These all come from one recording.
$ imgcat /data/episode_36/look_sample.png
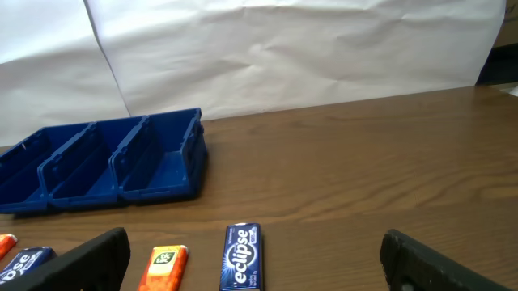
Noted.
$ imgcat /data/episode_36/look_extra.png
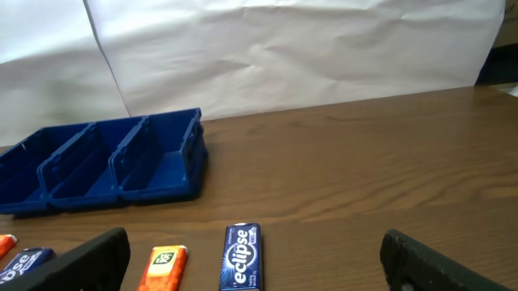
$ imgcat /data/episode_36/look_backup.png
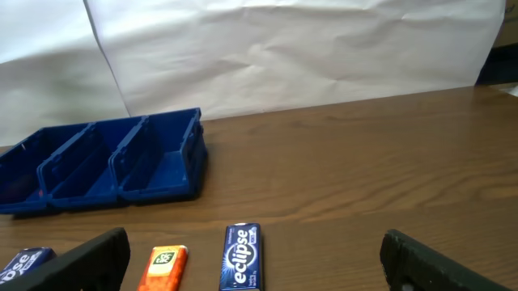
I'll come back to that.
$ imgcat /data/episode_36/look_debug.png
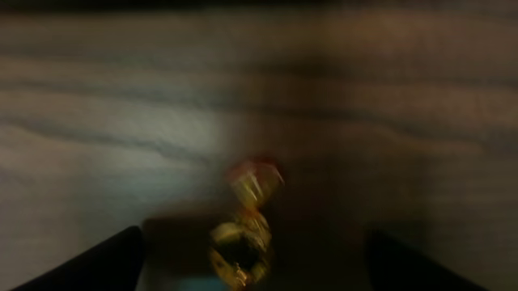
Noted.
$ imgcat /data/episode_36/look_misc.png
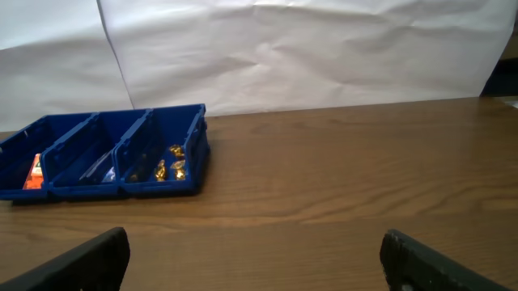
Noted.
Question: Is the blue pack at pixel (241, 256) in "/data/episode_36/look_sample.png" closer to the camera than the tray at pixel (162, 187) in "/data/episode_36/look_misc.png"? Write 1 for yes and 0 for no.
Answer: 1

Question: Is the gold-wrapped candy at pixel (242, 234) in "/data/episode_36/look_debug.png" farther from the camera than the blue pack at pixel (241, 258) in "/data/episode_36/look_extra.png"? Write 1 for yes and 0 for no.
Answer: 0

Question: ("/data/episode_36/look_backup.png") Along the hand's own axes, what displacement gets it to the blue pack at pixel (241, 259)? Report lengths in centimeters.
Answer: left: 1.8 centimetres / down: 14.8 centimetres / forward: 10.6 centimetres

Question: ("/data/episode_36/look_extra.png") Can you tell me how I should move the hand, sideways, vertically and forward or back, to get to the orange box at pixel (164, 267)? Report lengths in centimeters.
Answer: left: 9.9 centimetres / down: 16.5 centimetres / forward: 10.8 centimetres

